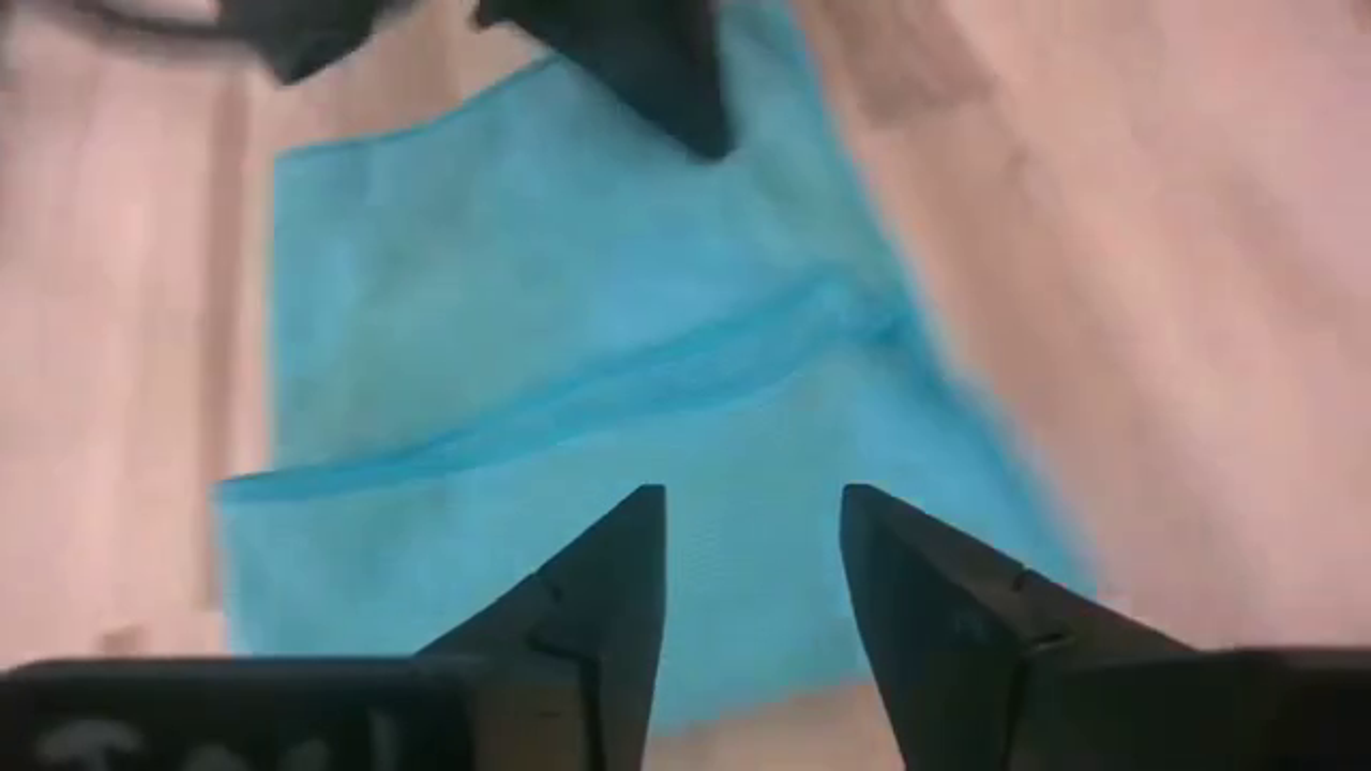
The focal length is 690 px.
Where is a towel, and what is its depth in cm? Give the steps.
Location: (588, 318)
Endpoints: (221, 543), (914, 292)
Apparent span = sqrt((914 - 221)^2 + (543 - 292)^2) = 737 px
Physical span ≈ 22.0 cm
Depth = focal length * physical span / apparent span = 690 * 22.0 / 737 = 20.6 cm
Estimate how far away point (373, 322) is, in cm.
22.7
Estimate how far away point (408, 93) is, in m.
0.26
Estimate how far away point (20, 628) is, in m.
0.22
